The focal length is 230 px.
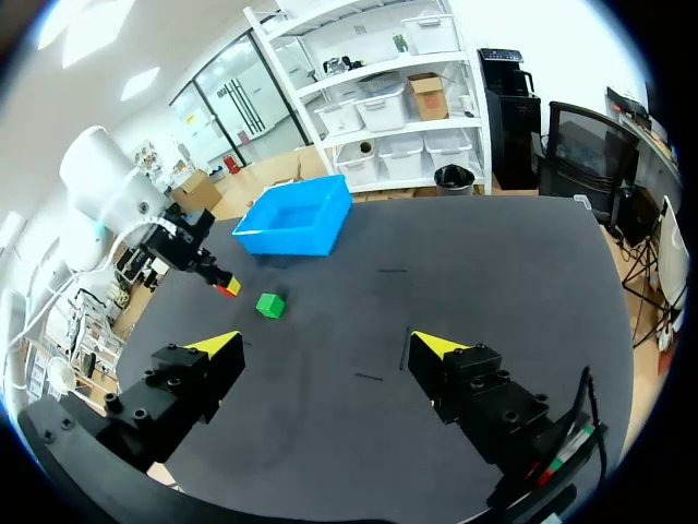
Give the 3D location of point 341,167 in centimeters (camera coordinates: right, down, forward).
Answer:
(4.4, -62.3, 157.2)

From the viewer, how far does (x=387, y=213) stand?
1.429 ft

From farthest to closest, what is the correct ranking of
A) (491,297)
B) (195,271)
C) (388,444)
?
(195,271) > (491,297) > (388,444)

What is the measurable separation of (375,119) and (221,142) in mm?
3668

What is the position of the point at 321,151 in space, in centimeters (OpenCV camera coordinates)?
(-10.2, -72.7, 150.7)

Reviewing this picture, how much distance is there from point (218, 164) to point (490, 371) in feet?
16.414

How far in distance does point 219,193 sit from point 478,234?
3.720 meters

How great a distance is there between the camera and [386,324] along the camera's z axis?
28.6cm

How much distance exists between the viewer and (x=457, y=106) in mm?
1035

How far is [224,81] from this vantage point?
2.681m

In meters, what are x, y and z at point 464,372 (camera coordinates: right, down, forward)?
(0.044, 0.041, 0.063)

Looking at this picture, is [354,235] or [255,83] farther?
[255,83]

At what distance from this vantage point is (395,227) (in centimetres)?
40.1

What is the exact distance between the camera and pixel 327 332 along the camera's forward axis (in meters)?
0.312

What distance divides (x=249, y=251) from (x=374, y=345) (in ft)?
1.213

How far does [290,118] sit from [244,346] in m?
3.630

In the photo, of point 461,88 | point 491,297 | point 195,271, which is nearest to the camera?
point 491,297

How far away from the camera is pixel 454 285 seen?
28.1cm

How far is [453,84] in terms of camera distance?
1.126m

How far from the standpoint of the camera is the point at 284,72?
1.125m

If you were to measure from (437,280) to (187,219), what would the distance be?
397mm

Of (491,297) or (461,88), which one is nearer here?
(491,297)
